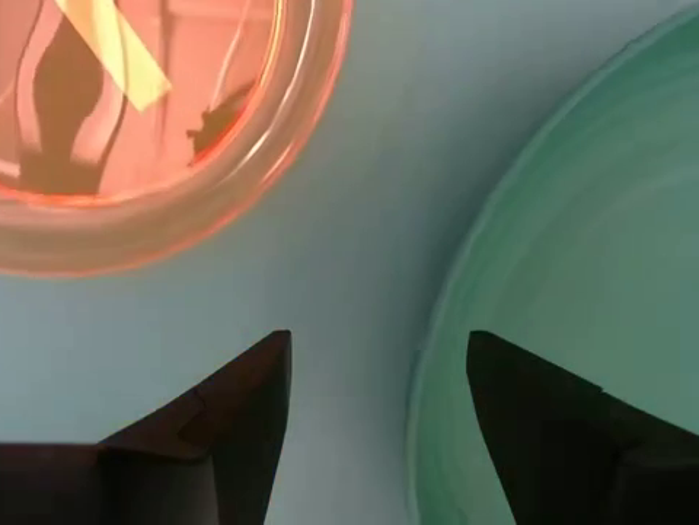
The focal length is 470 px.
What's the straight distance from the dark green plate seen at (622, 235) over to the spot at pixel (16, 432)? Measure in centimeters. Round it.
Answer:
Estimated: 22 cm.
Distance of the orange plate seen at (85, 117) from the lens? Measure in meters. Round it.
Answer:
0.13 m or so.
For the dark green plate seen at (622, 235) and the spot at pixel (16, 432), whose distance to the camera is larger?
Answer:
I think the dark green plate seen at (622, 235).
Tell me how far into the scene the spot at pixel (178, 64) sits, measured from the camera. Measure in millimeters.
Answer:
It's roughly 133 mm from the lens.
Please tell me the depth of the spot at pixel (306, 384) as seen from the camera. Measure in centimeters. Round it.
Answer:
Estimated at 17 cm.
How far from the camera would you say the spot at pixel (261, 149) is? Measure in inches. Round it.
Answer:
The camera is 6 in from the spot at pixel (261, 149).
